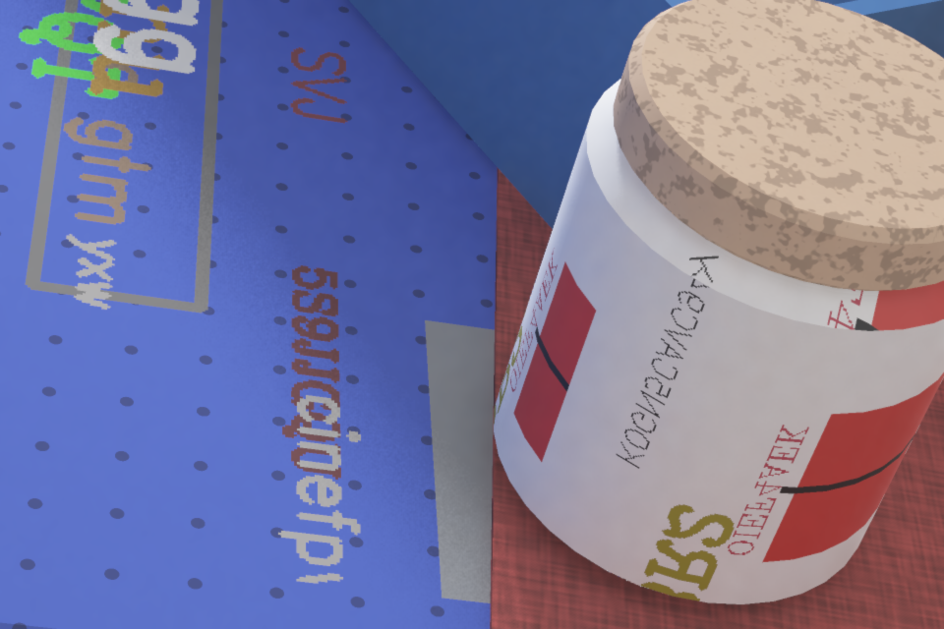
**Question:** Give me the range from the camera to the point at <34, 66>. Answer in inches.
**Answer:** 22 inches

**Question:** The point at <833, 0> — depth? Answer in inches.
**Answer:** 26 inches

**Question:** What is the true 3D distance from the point at <833, 0> to the point at <34, 66>? Answer in inches.
**Answer:** 9 inches

**Question:** depth of the jar @ <737, 302>
Answer in inches.
**Answer:** 16 inches

**Question:** Can you tell how far the point at <583, 81> is from the camera? Answer in inches.
**Answer:** 21 inches

**Question:** Report the depth value at the point at <508, 617>. Answer in inches.
**Answer:** 18 inches

**Question:** The point at <796, 21> to the jar @ <737, 302>, how far? Answer in inches.
**Answer:** 3 inches

